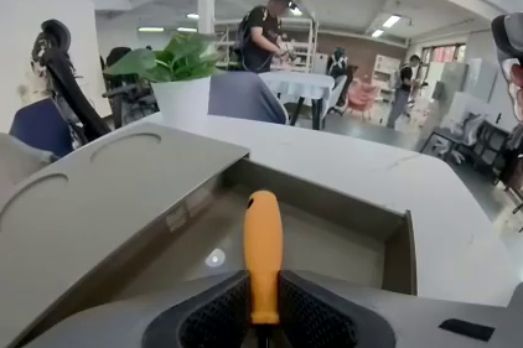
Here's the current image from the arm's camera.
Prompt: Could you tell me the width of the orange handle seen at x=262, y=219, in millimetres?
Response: ~21 mm

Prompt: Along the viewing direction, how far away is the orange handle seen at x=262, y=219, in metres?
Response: ~0.11 m

